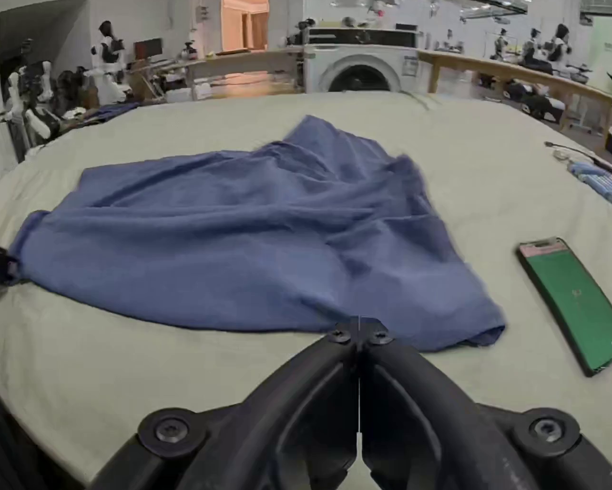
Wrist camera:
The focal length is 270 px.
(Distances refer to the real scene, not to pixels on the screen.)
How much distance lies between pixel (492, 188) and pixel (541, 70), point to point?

199.0cm

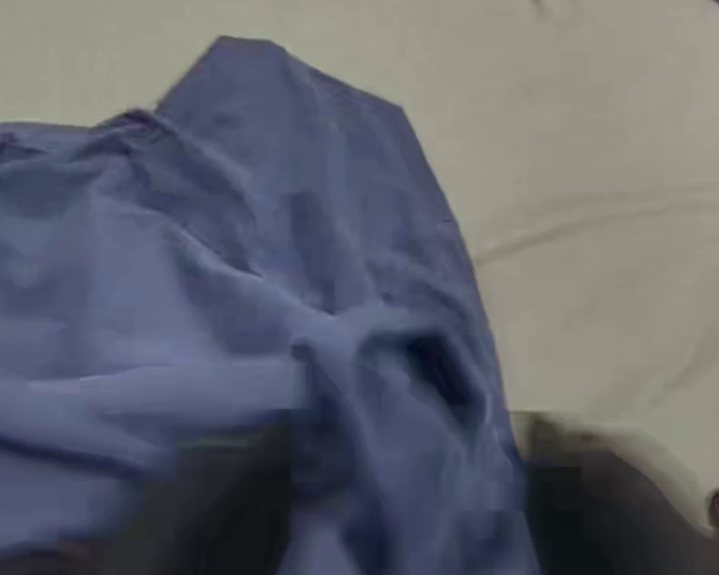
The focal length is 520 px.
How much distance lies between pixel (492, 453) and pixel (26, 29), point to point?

62.7cm

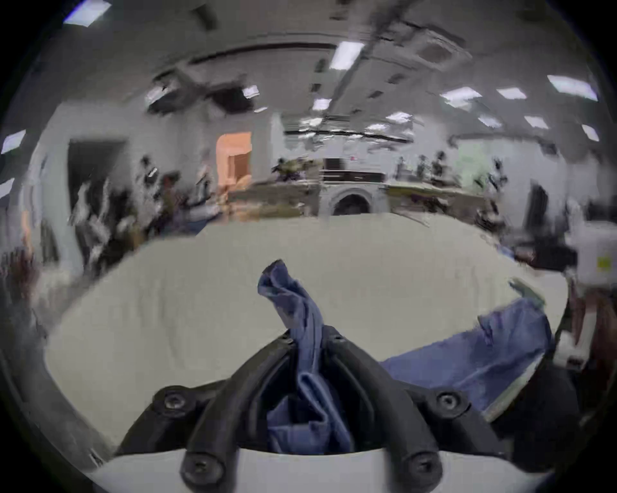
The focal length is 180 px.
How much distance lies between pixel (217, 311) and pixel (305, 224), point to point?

69.1cm

